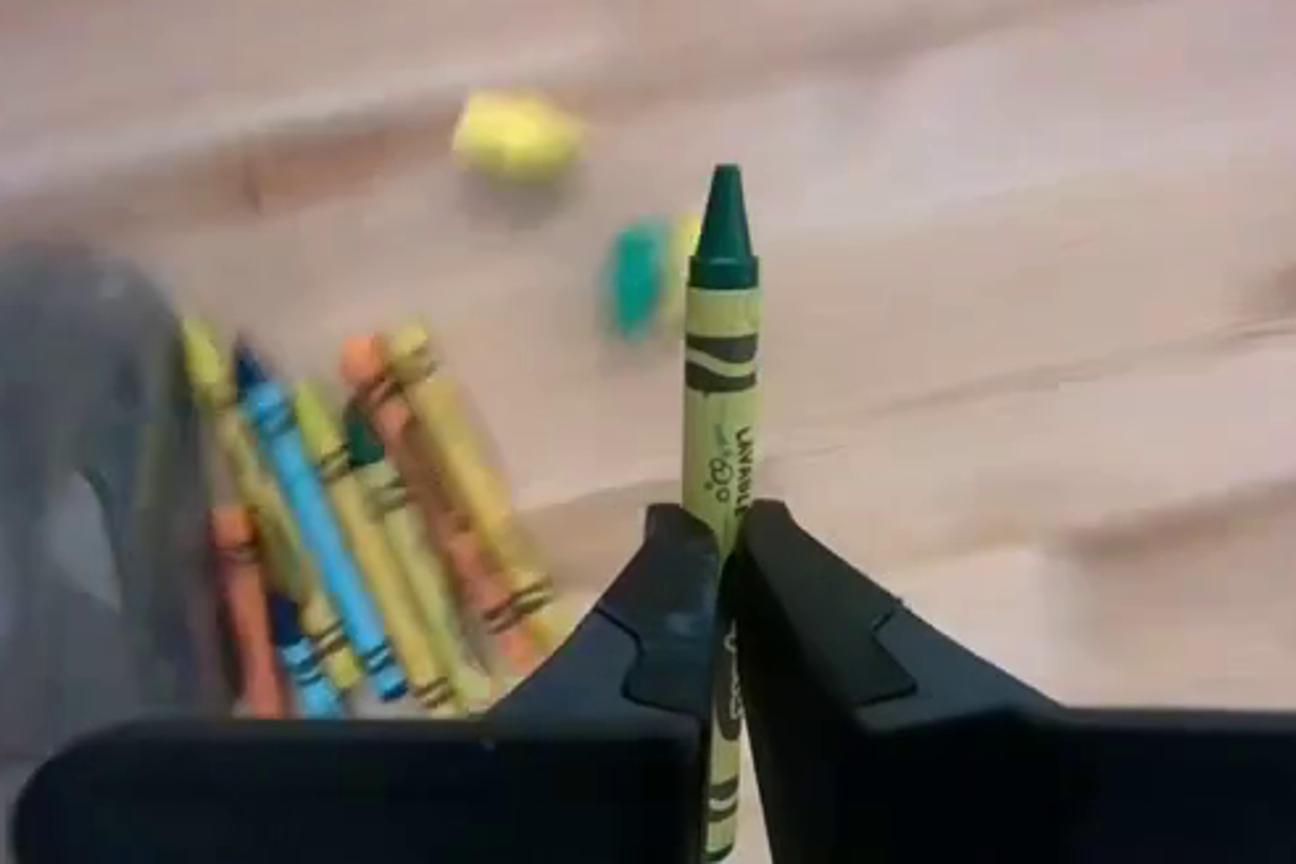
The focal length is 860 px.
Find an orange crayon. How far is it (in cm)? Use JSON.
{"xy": [230, 522], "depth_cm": 20.0}
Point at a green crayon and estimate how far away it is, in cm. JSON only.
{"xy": [723, 291], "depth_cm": 9.4}
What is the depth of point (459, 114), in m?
0.186
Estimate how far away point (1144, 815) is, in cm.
3.6
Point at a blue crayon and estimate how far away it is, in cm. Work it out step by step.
Position in the image: (264, 401)
Endpoints: (240, 345), (396, 699)
Span in pixels = sqrt((396 - 240)**2 + (699 - 345)**2) = 387 px
Real span ~ 9.4 cm
Distance from the camera = focal length * real span / span in pixels = 860 * 9.4 / 387 = 20.9 cm
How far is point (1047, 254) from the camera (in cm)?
20.6
